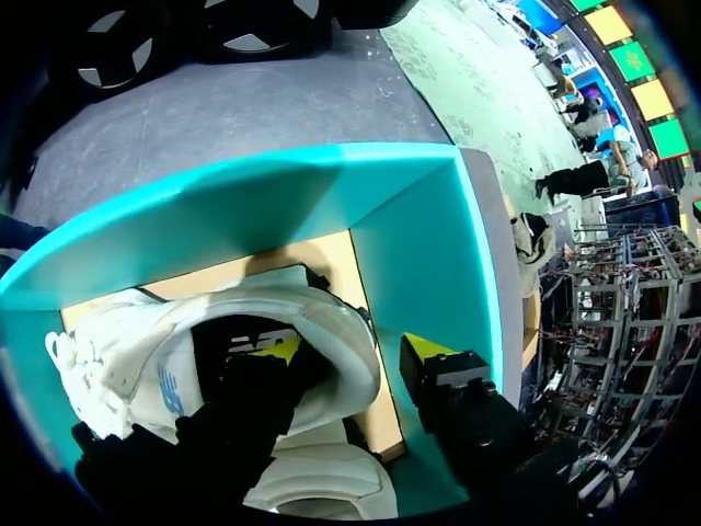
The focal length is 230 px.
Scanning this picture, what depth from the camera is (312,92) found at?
40.50 inches

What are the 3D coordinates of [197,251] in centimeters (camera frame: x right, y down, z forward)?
(-8.8, 0.0, 10.8)

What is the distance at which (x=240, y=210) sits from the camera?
0.078 metres

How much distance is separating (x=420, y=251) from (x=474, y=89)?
2.393m

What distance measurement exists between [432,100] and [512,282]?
1540mm

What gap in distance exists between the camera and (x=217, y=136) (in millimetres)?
842

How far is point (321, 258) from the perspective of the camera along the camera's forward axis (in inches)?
7.77

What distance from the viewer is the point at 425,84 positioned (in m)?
1.334

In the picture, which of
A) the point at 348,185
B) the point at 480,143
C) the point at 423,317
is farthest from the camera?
the point at 480,143

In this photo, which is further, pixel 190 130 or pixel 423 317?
pixel 190 130

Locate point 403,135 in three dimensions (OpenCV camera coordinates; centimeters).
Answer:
(27.7, -67.5, 120.5)

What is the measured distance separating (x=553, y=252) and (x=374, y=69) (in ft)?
4.964

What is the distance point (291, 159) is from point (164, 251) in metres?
0.082

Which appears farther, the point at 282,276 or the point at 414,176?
the point at 282,276

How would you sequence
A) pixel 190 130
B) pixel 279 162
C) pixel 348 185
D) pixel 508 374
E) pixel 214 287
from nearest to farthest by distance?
pixel 279 162 < pixel 348 185 < pixel 214 287 < pixel 508 374 < pixel 190 130

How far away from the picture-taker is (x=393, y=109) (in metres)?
1.206

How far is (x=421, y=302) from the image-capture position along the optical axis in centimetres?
13.1

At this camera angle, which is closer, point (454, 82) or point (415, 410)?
point (415, 410)

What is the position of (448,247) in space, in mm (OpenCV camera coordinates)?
(42, -2, 100)

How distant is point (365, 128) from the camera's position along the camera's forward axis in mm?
1118

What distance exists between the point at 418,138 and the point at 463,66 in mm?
1482

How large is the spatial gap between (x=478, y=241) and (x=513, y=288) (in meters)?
0.309

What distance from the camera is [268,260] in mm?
181
